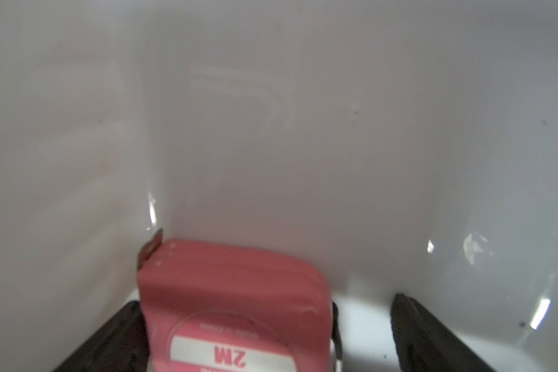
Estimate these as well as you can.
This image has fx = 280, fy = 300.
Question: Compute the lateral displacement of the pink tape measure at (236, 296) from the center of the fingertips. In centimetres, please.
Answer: Maybe 1.0 cm left.

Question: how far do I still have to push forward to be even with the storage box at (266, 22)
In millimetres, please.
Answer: Roughly 17 mm ahead of the tips.

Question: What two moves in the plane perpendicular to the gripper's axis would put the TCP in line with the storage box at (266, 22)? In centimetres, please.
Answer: Move 0.2 cm left and 8.4 cm up.

